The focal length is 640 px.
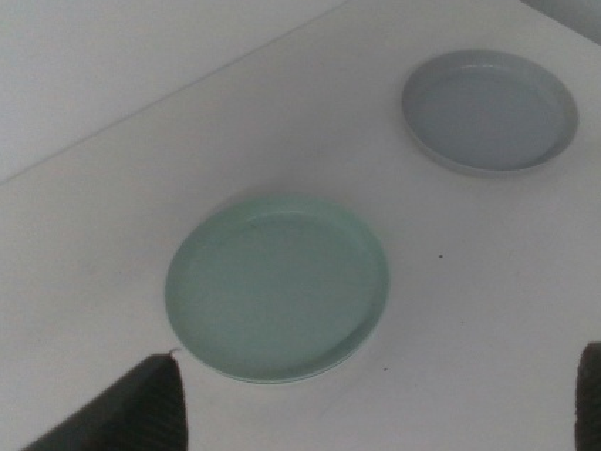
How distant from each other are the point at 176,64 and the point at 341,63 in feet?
0.616

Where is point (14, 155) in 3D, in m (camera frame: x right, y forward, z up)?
(-0.273, 0.650, 0.067)

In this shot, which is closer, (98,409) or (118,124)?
(98,409)

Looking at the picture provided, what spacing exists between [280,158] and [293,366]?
24.0 centimetres

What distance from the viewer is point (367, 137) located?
681mm

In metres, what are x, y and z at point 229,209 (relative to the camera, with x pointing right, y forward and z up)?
(-0.066, 0.614, 0.015)

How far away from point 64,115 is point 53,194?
0.078 metres

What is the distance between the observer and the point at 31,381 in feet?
1.773

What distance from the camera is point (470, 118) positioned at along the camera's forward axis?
0.671 metres

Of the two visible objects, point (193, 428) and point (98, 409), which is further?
point (193, 428)

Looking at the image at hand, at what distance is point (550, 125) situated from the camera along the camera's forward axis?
2.153 ft

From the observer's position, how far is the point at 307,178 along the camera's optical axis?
65.7 cm

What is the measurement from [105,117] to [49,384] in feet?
0.928

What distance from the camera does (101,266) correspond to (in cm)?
60.7

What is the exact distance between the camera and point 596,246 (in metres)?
0.573

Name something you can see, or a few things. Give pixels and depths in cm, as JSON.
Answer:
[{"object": "mint green bowl", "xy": [276, 288], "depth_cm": 57.4}]

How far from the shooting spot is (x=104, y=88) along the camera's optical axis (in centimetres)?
66.5

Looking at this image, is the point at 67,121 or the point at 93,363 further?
the point at 67,121
